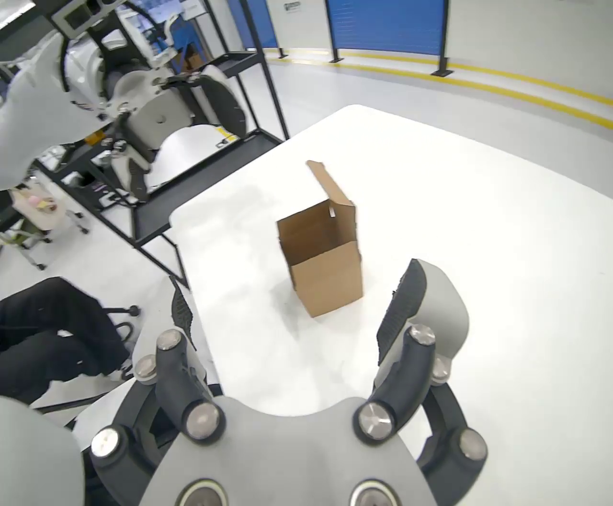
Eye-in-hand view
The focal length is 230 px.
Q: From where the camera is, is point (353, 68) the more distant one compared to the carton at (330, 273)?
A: yes
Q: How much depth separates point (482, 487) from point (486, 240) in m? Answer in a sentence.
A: From the camera, point (486, 240) is more distant than point (482, 487) by 0.124 meters.
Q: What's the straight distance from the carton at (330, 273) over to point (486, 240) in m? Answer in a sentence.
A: Point (486, 240) lies at a distance from the carton at (330, 273) of about 0.240 meters.
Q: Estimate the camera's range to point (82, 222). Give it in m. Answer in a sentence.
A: Point (82, 222) sits 2.128 meters from the camera.
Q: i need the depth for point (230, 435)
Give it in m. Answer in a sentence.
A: Point (230, 435) is at a depth of 0.060 meters.
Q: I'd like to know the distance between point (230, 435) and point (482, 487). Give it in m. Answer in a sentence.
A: The 3D distance between point (230, 435) and point (482, 487) comes to 0.271 meters.
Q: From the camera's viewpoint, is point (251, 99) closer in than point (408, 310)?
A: no
